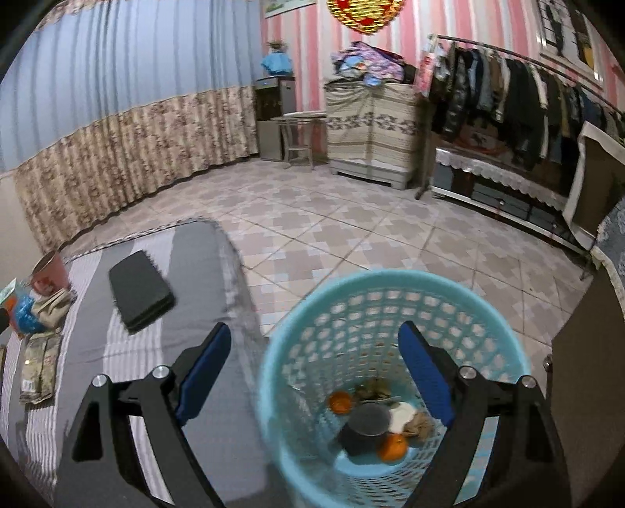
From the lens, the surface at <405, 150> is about 64 in away.
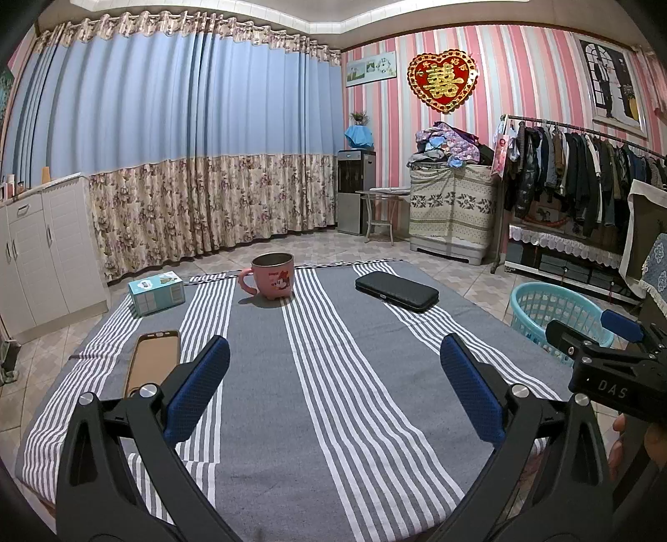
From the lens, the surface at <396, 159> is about 109 in away.
